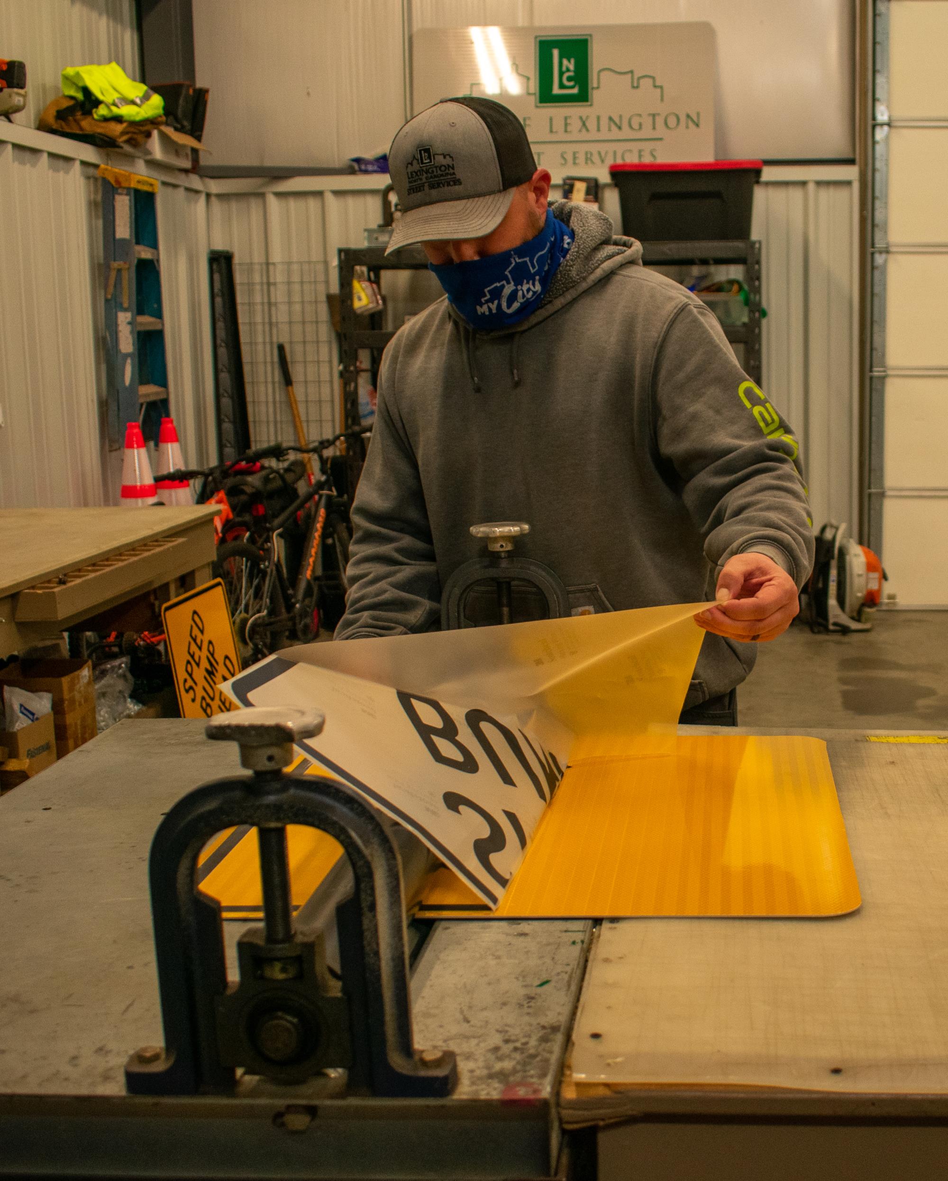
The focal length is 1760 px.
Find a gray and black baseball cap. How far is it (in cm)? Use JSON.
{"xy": [457, 170], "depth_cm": 234.2}
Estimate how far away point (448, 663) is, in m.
2.099
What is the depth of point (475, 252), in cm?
243.6
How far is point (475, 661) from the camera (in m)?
2.117
